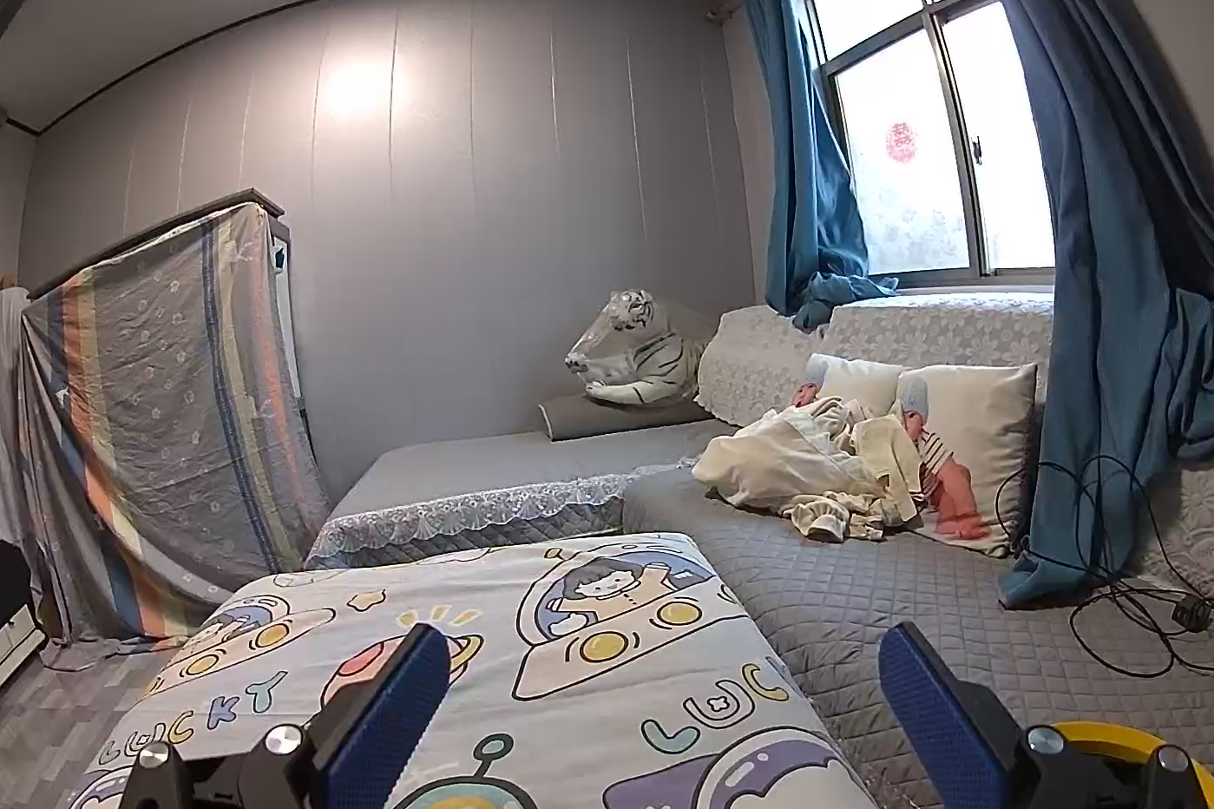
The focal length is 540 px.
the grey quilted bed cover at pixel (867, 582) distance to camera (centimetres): 81.3
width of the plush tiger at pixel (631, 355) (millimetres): 544
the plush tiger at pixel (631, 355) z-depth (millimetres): 2305
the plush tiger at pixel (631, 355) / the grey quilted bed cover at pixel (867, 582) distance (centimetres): 171.7
